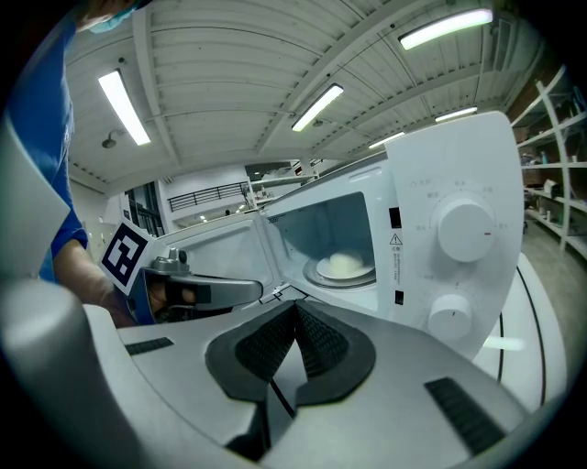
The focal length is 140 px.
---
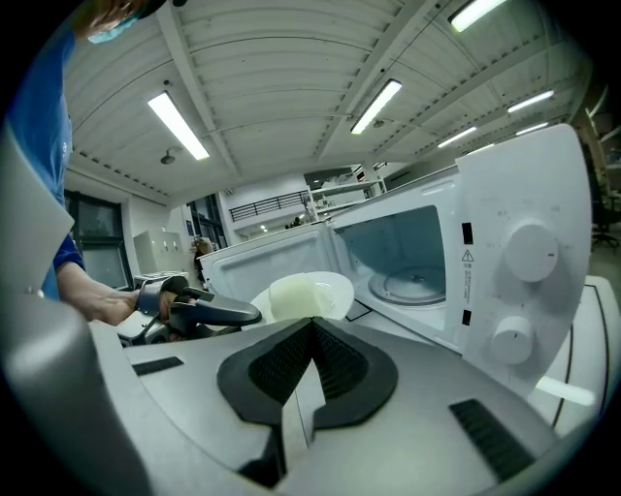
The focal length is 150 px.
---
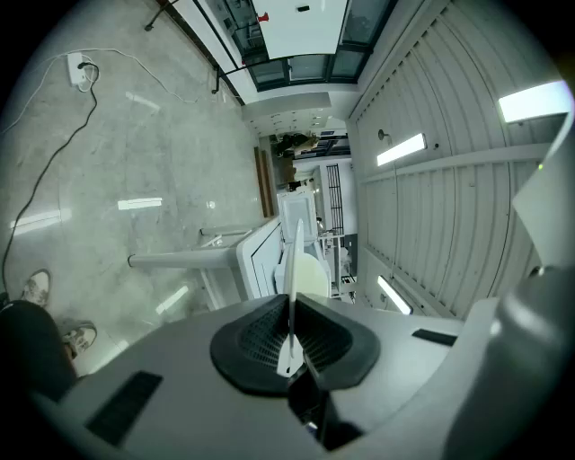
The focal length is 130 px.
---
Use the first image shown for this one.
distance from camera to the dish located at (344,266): 0.3 metres.
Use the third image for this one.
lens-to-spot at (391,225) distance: 2.6 metres.
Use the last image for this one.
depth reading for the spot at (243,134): 2.3 metres.
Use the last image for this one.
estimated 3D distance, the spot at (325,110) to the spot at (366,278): 4.7 metres.
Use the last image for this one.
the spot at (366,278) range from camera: 3.9 metres.
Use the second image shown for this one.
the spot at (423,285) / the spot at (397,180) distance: 5.3 metres.
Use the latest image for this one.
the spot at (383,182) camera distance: 2.6 metres.
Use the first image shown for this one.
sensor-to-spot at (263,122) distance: 2.3 metres.
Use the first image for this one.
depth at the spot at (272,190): 3.4 metres.
